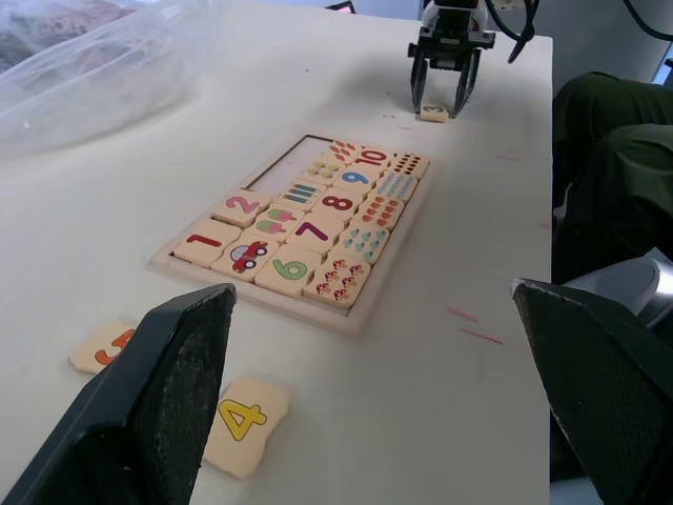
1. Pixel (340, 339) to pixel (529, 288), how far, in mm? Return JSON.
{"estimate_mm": 121}
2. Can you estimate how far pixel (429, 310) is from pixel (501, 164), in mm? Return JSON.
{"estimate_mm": 188}
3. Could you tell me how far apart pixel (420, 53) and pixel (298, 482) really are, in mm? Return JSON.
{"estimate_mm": 402}
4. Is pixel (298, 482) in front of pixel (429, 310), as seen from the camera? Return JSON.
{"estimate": true}
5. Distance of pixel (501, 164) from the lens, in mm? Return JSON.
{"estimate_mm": 346}
